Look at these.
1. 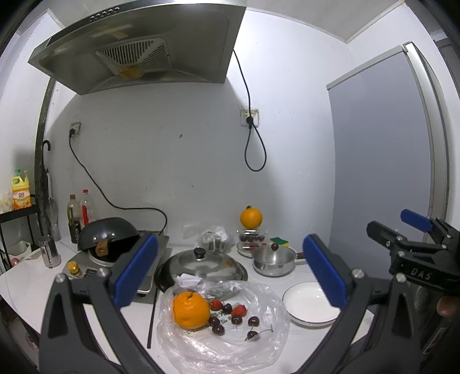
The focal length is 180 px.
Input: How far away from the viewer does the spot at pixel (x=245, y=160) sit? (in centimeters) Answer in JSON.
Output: {"value_cm": 84.5}
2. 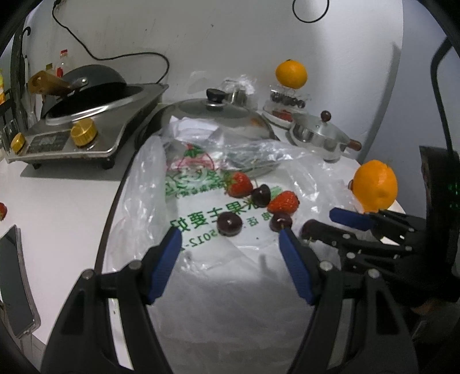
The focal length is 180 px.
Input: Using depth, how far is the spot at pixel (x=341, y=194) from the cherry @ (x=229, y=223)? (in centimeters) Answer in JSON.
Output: {"value_cm": 15.8}
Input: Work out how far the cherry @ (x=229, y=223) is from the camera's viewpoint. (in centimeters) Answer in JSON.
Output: {"value_cm": 18.4}
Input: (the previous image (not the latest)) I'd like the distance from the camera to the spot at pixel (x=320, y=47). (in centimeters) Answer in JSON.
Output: {"value_cm": 87.5}
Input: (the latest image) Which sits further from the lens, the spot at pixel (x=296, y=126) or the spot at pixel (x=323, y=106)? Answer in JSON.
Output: {"value": "spot at pixel (x=323, y=106)"}
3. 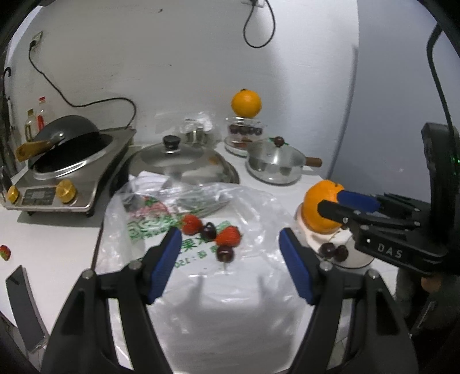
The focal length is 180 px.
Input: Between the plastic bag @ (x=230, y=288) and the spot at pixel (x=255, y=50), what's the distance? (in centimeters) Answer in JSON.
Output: {"value_cm": 71.3}
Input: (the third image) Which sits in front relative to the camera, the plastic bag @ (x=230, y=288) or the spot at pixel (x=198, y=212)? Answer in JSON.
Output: {"value": "plastic bag @ (x=230, y=288)"}
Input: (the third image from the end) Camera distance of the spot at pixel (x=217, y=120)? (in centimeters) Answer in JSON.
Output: {"value_cm": 81.5}
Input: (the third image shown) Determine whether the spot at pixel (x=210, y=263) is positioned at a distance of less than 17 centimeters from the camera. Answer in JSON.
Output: {"value": false}
